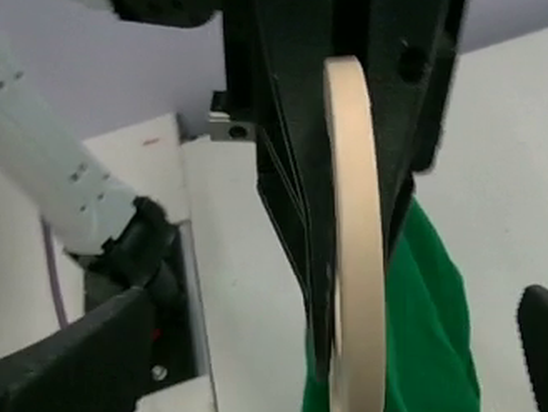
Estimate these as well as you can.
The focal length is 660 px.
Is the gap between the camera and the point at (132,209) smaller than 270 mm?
No
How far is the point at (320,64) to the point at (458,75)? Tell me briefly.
707 mm or so.
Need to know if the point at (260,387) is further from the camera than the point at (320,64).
Yes
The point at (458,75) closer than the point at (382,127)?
No
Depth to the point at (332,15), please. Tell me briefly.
164 mm.
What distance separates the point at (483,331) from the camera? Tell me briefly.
Roughly 594 mm.
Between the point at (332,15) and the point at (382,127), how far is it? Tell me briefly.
Roughly 31 mm in a straight line.
